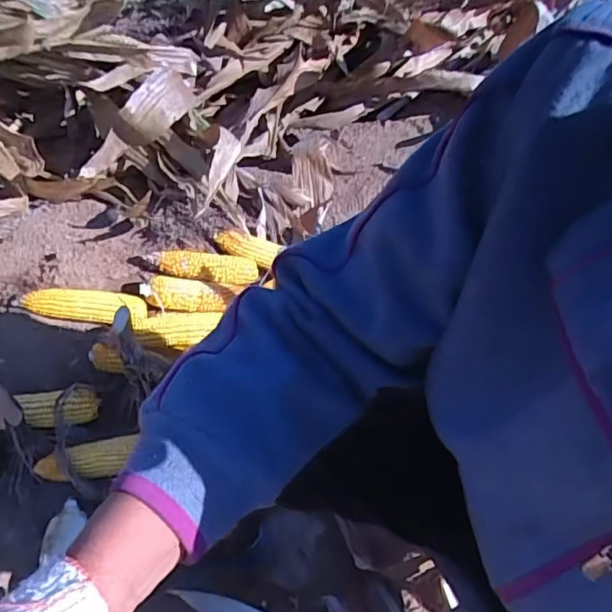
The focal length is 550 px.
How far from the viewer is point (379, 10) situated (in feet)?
4.84

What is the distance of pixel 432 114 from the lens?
1.43 meters

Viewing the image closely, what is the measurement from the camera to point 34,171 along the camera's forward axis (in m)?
1.11

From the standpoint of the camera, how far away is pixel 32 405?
77.3 cm

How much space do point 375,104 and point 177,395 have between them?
47.28 inches

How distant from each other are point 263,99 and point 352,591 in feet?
2.89

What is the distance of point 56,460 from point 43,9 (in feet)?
2.76

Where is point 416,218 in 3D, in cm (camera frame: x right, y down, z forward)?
(5.8, -4.6, 28.7)

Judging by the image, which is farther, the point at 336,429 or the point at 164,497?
the point at 336,429

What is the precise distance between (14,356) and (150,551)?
66.3 cm

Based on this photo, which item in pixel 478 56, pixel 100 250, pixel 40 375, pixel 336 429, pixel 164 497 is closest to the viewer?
pixel 164 497

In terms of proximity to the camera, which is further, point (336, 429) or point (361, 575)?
point (361, 575)

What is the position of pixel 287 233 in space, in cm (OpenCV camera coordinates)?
(-3.8, -14.5, 110.1)

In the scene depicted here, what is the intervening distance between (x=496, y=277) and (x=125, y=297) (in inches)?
28.70

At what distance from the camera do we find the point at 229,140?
97.7cm

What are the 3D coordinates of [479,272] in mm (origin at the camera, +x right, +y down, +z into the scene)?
(82, -16, 260)

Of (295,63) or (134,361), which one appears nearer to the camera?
(134,361)

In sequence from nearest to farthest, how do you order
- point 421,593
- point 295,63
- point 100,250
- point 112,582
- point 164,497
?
point 112,582 < point 164,497 < point 421,593 < point 100,250 < point 295,63

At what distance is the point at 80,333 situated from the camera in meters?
0.88

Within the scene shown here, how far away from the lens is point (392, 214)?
0.990 feet

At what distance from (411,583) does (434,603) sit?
3.7 cm

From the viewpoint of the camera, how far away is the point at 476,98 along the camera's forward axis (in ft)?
0.84

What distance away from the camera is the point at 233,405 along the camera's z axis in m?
0.31
